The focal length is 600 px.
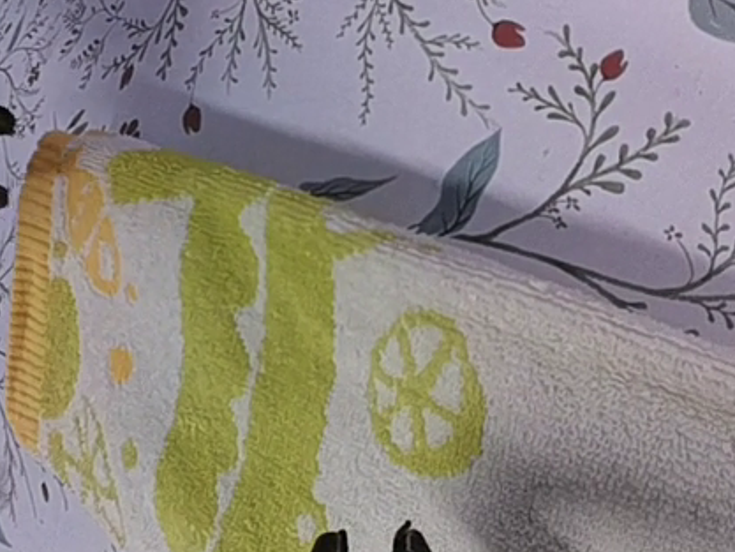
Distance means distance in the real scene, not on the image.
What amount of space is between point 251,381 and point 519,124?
0.281ft

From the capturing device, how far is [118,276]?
6.43 inches

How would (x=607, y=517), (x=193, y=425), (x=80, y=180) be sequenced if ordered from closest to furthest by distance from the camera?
(x=607, y=517) < (x=193, y=425) < (x=80, y=180)

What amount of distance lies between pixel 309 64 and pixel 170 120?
0.06 m

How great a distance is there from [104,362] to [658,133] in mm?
161

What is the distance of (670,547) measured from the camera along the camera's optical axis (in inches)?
3.35

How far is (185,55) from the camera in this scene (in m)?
0.20

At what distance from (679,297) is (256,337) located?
9.3 cm

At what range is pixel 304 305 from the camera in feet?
0.43

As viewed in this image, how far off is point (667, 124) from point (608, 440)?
6.5 cm

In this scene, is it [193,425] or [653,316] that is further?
[193,425]

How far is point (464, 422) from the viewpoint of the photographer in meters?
0.11

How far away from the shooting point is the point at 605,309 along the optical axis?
0.10 metres

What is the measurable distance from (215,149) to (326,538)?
13.2 cm

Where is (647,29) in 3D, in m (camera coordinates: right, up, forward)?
(0.062, 0.053, 0.114)

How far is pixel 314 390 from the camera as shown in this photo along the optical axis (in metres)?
0.13

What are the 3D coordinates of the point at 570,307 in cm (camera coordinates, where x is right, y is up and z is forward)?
(3.4, -0.5, 9.7)

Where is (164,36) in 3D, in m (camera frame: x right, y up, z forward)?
(-0.079, 0.093, 0.212)

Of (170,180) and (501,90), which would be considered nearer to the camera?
(501,90)

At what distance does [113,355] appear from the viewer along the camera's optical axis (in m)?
0.17

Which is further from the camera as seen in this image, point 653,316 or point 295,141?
point 295,141

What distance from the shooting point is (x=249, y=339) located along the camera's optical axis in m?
0.14

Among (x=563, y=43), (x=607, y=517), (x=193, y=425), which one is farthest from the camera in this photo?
(x=193, y=425)
